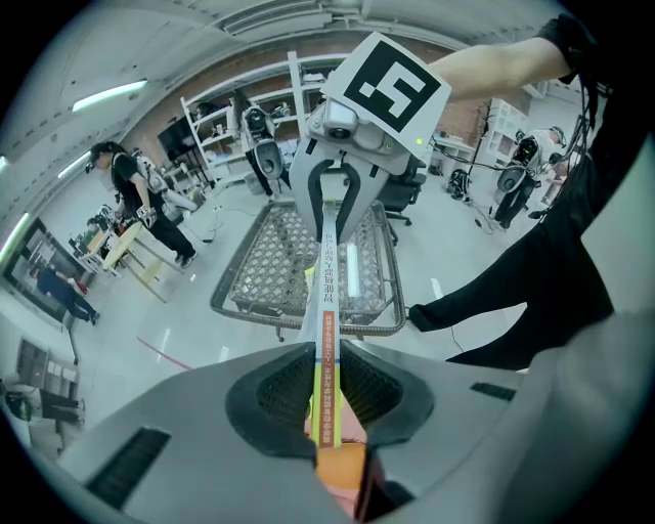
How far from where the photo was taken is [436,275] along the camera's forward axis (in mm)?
1218

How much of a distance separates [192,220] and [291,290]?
9.700 ft

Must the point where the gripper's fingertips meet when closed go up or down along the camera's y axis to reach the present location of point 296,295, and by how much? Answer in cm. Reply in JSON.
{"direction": "down", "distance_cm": 4.7}

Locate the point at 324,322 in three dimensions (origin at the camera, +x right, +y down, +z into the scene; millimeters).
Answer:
(-1, 44, 110)

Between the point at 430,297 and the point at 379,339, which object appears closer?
the point at 379,339

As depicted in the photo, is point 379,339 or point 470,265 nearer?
point 379,339

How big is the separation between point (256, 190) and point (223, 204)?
0.684m

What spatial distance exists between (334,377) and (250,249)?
64.6cm

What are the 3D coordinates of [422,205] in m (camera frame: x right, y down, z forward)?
(1.334, -0.820, 1.887)

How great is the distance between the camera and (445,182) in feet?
7.819

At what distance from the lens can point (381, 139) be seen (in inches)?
4.09

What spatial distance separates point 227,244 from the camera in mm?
1696

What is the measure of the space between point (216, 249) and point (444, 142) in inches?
158.36

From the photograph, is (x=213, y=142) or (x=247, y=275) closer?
(x=247, y=275)

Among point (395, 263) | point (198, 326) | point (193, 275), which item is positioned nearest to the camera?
point (395, 263)

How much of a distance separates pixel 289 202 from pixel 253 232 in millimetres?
274

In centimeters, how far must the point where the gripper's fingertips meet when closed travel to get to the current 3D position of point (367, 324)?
33.6

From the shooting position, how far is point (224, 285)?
0.513 meters

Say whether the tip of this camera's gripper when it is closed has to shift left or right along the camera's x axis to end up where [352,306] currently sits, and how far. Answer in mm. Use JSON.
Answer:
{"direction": "right", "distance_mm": 69}

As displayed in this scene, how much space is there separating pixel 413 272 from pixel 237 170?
150.00 inches

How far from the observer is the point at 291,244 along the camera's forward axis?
626mm

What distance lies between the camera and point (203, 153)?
219.2 cm

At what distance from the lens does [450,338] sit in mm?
888

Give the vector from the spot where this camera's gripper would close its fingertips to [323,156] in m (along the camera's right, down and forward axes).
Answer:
(-0.010, -0.151, 0.013)

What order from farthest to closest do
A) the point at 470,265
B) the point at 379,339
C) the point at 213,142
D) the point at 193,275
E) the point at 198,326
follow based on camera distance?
the point at 213,142
the point at 193,275
the point at 470,265
the point at 198,326
the point at 379,339

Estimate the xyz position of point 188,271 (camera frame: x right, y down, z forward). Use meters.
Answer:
(-1.639, 0.094, 1.489)

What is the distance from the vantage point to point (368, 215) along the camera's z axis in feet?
2.290
